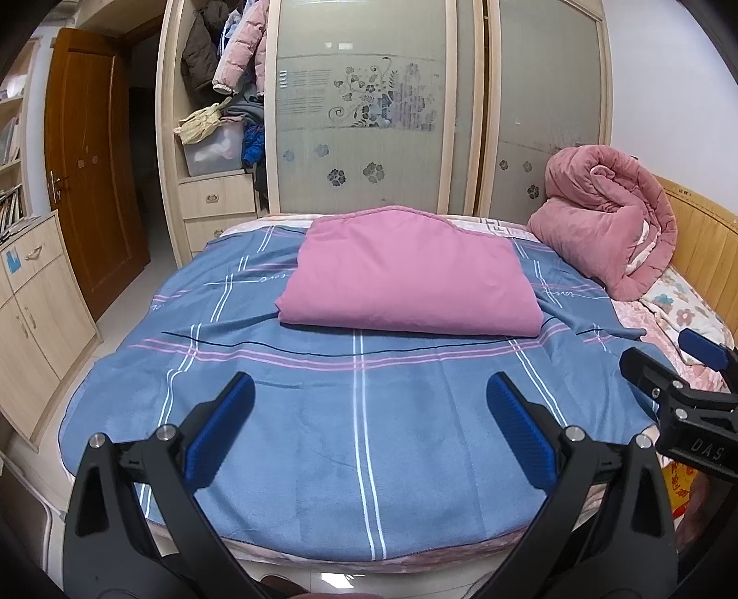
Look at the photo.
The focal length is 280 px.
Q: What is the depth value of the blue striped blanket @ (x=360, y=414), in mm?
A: approx. 372 mm
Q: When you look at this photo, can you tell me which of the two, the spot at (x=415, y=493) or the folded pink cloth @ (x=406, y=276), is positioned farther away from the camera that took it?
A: the folded pink cloth @ (x=406, y=276)
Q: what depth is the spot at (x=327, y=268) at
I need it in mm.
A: approx. 562 mm
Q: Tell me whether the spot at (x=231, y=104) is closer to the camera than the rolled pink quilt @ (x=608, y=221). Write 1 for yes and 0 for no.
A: 0
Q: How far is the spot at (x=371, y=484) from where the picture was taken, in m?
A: approx. 0.285 m
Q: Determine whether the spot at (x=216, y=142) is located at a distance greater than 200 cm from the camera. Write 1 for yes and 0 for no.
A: 0
